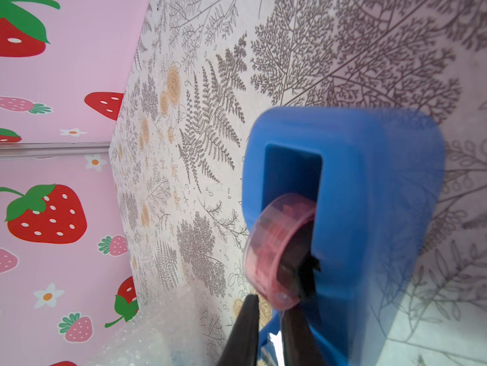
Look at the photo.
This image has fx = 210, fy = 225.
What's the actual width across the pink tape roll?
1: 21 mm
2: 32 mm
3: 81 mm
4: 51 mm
1
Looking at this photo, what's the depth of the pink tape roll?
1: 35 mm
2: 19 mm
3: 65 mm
3
